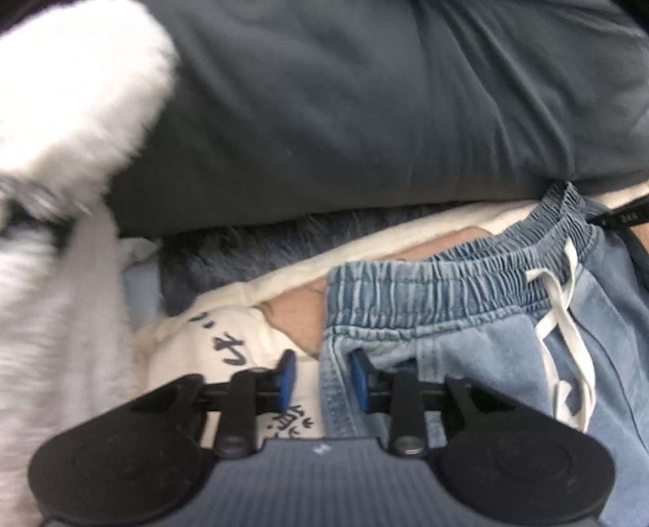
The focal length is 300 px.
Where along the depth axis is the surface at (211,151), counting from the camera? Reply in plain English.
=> Depth: 5.9 inches.
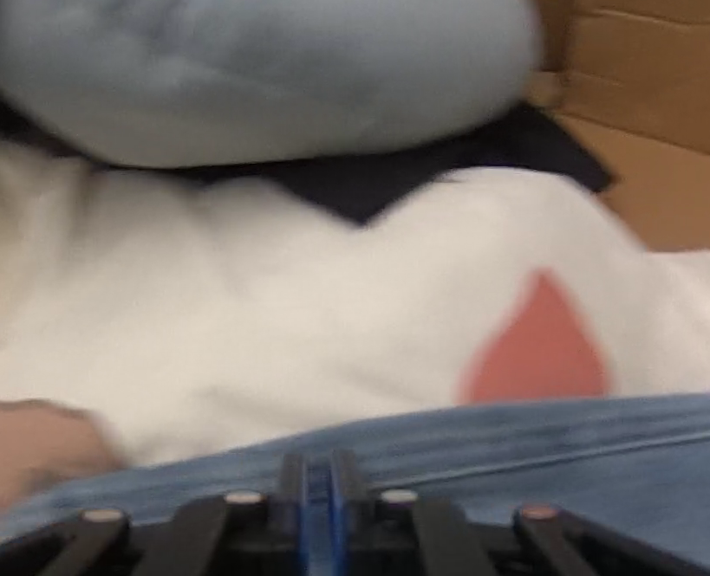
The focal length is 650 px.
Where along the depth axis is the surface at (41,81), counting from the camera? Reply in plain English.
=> Depth: 7.6 inches.
